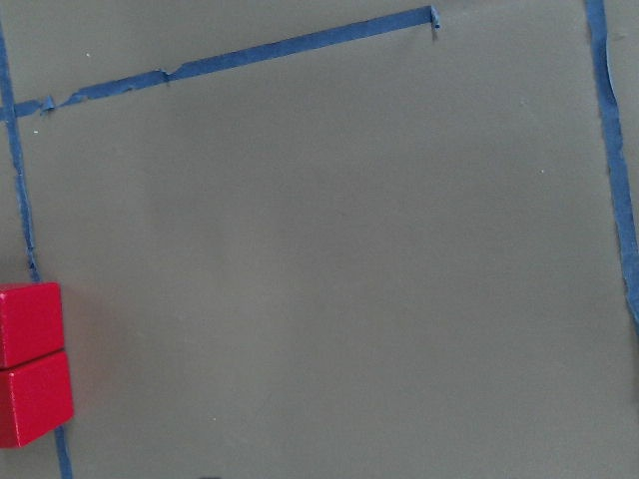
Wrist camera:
The range from the camera to the spot at (182, 148) is 32 cm.
The Euclidean distance from the spot at (382, 204) to the spot at (581, 120) measures 13 cm.
Measured from the camera, the spot at (471, 402) is 29 cm away.
Measured from the camera, the spot at (613, 337) is 27 cm away.
A straight line from the spot at (471, 402) to the spot at (190, 432) would be 19 cm long.
Measured in 3D, the distance from the spot at (182, 148) to the spot at (613, 337) is 30 cm.
The distance from the camera to the spot at (366, 174) comes out to 30 cm.
